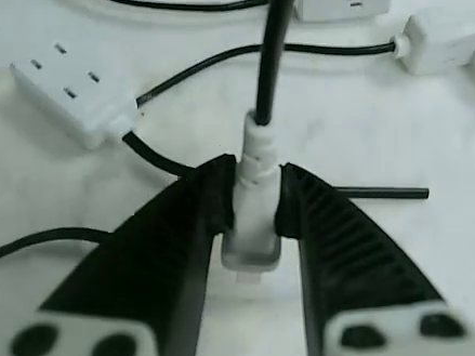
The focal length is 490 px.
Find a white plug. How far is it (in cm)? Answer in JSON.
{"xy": [67, 79], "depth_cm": 20.1}
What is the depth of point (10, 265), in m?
0.176
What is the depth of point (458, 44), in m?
0.230
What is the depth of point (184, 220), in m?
0.108
